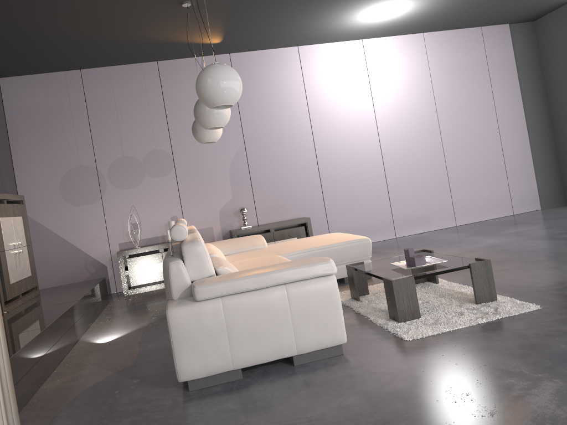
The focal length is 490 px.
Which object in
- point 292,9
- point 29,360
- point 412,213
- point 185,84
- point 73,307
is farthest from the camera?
point 412,213

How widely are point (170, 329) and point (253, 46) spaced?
5.01 metres

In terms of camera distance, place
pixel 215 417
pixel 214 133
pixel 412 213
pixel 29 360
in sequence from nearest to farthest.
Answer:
pixel 215 417, pixel 29 360, pixel 214 133, pixel 412 213

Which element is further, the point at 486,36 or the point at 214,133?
the point at 486,36

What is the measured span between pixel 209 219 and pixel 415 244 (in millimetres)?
2777

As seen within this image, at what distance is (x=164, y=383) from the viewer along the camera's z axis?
2725 mm

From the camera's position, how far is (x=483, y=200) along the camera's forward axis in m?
7.58

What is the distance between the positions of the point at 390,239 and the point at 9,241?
194 inches

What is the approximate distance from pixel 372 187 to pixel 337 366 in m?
4.89

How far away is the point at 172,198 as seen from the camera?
6.66 meters

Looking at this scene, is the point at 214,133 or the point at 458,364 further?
the point at 214,133

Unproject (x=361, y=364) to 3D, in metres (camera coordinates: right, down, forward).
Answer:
(0.40, 0.91, 2.52)

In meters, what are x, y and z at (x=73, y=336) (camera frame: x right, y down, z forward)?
(-1.71, 1.20, 3.98)

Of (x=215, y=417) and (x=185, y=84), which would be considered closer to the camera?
(x=215, y=417)

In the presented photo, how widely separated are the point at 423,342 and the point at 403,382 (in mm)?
514

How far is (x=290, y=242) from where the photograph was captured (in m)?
5.20

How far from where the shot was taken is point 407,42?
7.44m

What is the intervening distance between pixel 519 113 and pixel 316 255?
5056 mm

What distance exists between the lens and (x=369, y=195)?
7.21 m

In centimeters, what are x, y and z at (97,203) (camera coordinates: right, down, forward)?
(-245, 20, 647)

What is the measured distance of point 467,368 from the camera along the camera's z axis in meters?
2.25

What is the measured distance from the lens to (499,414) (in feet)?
5.92

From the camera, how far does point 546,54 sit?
7.78 meters
